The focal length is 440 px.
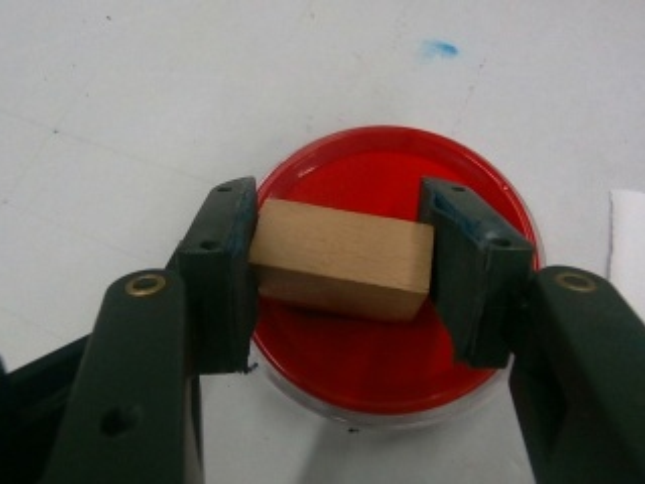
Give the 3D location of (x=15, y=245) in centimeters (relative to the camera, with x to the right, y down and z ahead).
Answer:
(-9.9, 0.1, 13.8)

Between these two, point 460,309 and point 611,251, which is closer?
point 460,309

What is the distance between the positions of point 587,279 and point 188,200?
0.361 feet

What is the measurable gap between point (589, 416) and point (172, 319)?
53mm

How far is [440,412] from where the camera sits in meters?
0.098

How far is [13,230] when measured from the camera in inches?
5.50

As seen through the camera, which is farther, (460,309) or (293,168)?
(293,168)

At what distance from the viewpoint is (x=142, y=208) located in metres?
0.138

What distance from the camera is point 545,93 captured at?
0.456 feet

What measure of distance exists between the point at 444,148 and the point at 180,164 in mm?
83

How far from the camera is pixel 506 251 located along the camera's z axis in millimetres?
68

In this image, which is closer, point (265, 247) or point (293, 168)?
point (265, 247)

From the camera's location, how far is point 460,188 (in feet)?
0.297

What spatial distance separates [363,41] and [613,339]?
0.130 meters

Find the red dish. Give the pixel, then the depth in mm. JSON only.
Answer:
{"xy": [392, 333], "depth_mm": 104}

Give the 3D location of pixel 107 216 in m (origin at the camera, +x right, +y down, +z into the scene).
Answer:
(-0.069, -0.008, 0.138)

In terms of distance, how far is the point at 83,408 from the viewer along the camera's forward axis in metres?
0.046

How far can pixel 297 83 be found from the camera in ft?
0.491
